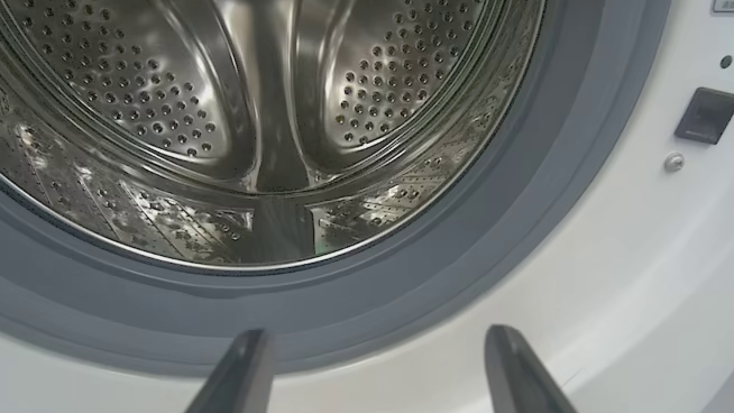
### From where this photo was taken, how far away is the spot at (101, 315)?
around 0.259 m

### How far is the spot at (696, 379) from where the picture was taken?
around 0.272 m

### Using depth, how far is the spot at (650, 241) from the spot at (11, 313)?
around 0.302 m

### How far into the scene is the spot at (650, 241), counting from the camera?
around 0.258 m

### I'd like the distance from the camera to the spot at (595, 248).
around 0.259 m

